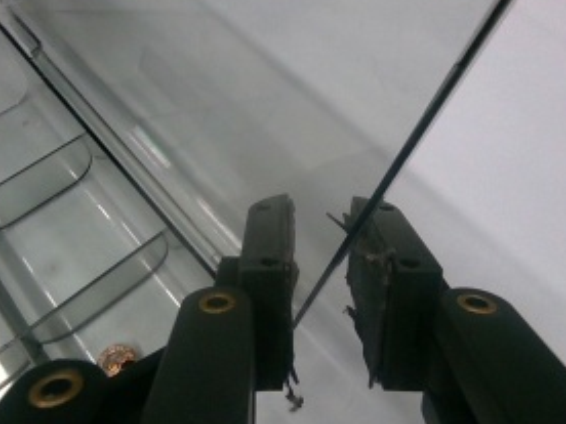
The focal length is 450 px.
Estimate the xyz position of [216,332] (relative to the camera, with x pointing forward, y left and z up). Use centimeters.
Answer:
(6.4, 1.0, -1.7)

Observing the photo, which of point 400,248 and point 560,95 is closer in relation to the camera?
point 400,248

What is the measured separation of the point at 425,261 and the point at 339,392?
107 mm

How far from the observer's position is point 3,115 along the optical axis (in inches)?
8.58

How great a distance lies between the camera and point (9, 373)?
6.41 inches

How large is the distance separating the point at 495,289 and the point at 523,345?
141 mm

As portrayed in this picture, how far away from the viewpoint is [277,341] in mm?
79

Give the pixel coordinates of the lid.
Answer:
(253, 93)

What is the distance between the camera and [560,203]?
0.21 m

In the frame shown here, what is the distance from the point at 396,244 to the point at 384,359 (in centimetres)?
2.1

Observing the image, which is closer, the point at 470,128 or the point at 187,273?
the point at 187,273

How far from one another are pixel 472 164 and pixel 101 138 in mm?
183

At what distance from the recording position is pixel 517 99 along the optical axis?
24.4 centimetres

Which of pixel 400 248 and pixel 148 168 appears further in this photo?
pixel 148 168

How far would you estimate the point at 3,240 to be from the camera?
0.19 meters

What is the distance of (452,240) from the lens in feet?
0.66

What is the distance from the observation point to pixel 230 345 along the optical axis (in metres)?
0.06

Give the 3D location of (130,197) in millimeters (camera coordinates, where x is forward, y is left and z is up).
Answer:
(200, 69, 7)
